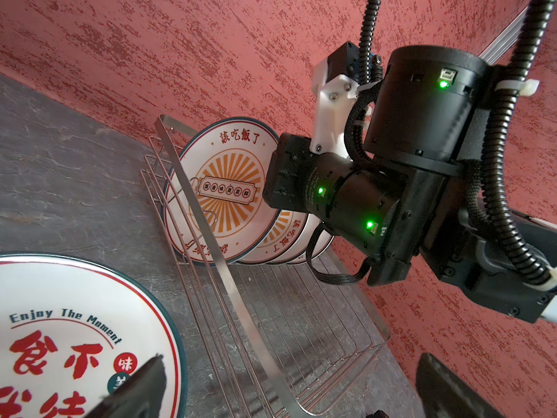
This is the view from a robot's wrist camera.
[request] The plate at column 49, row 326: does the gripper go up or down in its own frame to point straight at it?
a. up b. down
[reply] b.
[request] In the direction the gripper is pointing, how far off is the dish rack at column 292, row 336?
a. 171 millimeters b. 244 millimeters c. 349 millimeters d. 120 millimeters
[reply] b.
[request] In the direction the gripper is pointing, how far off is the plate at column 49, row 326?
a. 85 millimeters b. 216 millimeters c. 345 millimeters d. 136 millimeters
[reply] a.
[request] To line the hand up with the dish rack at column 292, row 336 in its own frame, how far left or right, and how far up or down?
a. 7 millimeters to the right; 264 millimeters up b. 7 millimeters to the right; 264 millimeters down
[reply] b.
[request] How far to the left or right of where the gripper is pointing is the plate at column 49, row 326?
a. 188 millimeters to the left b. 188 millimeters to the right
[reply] a.
